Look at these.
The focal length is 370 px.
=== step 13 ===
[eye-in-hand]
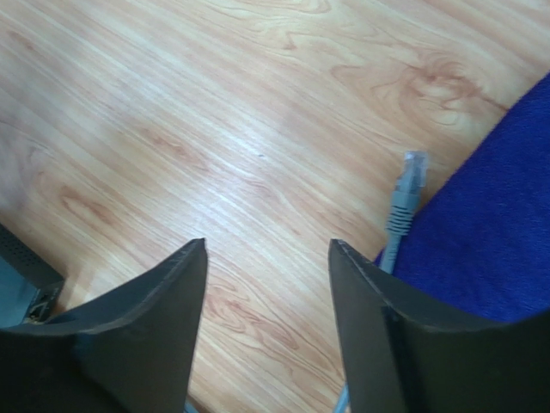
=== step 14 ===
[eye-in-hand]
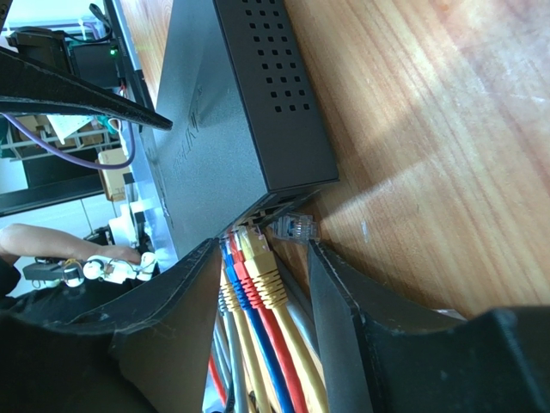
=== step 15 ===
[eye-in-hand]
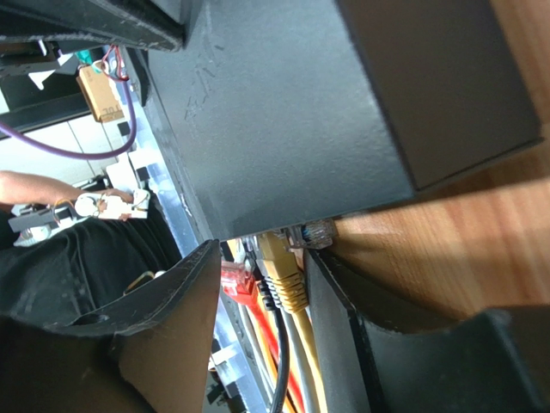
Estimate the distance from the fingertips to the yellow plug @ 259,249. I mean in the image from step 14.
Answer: 1.2 cm.
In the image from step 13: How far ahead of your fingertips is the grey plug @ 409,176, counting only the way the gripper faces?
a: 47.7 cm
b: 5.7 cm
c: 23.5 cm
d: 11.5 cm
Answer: b
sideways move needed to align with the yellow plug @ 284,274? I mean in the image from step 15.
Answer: Right: 0.6 cm.
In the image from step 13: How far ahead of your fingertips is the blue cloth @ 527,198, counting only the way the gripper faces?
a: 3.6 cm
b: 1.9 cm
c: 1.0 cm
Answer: a
